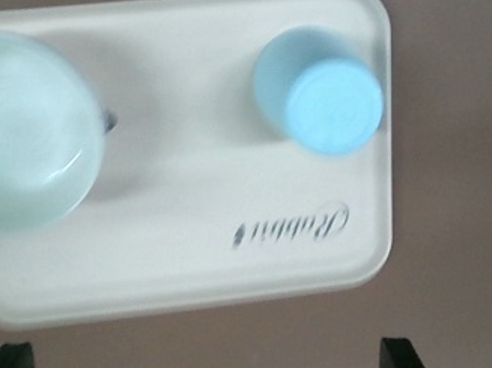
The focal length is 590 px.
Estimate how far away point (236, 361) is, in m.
0.457
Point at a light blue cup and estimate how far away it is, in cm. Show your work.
Location: (318, 93)
Endpoints: (275, 127), (359, 58)
Span in pixels = √((359 − 275)² + (127 − 58)²) = 109 px
Physical span ≈ 6.2 cm
Depth = focal length × physical span / span in pixels = 590 × 6.2 / 109 = 33.6 cm
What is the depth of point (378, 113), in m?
0.322
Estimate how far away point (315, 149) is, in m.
0.322
